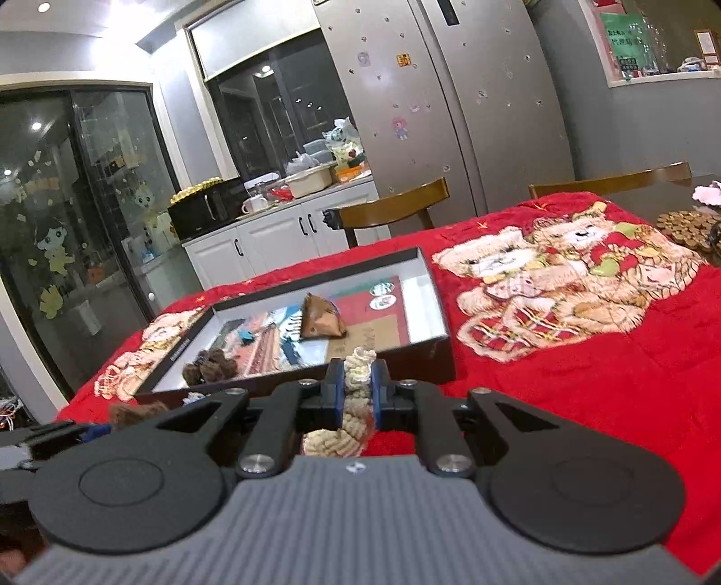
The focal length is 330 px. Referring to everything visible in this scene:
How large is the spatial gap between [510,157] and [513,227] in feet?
3.249

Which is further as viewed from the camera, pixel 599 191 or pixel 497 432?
pixel 599 191

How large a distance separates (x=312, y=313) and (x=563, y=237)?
32.7cm

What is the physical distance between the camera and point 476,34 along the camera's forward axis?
103.5 cm

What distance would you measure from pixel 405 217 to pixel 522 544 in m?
1.152

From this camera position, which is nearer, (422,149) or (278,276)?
(278,276)

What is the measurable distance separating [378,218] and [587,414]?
3.471ft

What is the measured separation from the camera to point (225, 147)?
2.139 meters

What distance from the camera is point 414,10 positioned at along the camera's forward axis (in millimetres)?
1025

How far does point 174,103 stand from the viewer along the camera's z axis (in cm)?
197.7

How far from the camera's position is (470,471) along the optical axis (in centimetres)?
5.3

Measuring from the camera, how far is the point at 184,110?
1999mm

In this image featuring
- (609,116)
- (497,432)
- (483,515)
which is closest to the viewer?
(483,515)

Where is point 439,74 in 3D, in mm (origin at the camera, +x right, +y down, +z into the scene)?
(337, -861, 1140)

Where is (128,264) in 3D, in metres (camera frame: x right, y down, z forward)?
(-1.337, -0.126, 1.638)

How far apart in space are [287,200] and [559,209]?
1688mm

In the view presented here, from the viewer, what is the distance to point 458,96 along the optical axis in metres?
1.166

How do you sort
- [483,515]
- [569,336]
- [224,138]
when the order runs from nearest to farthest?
[483,515] → [569,336] → [224,138]

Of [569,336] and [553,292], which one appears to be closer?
[569,336]

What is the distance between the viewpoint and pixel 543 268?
1.066ft

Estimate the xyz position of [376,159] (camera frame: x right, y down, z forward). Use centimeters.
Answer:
(8.5, -52.7, 132.7)

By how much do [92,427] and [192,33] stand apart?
277.7 centimetres

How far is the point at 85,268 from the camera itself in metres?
1.359
